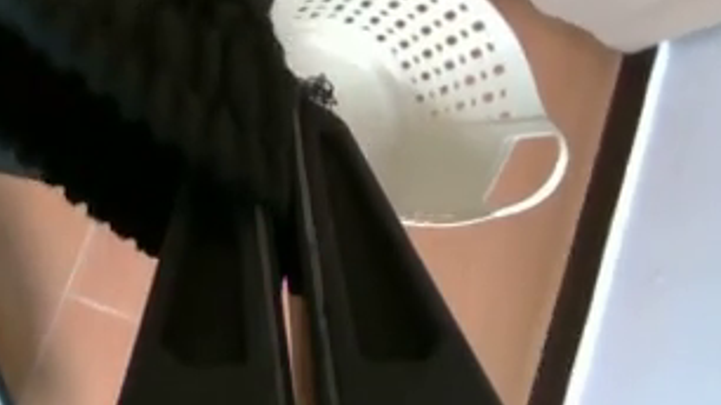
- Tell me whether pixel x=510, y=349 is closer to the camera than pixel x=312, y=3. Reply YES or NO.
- NO
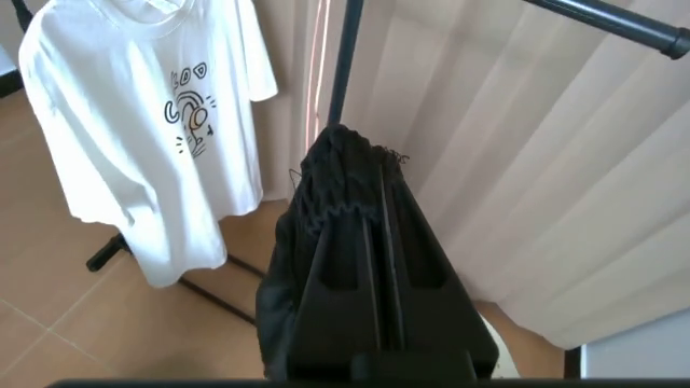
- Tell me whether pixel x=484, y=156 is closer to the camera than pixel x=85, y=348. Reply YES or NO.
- YES
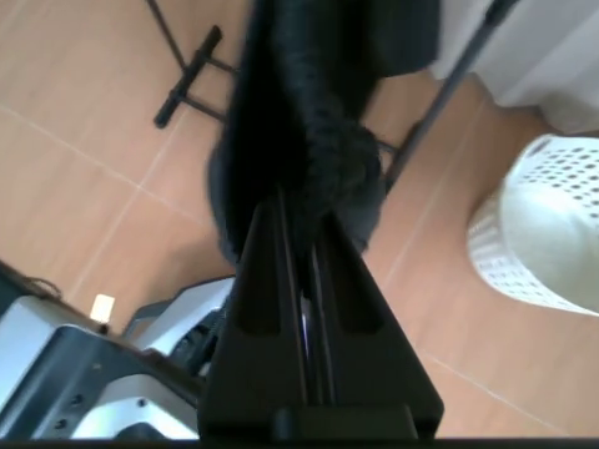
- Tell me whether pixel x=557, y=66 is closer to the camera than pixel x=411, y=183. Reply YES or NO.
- YES
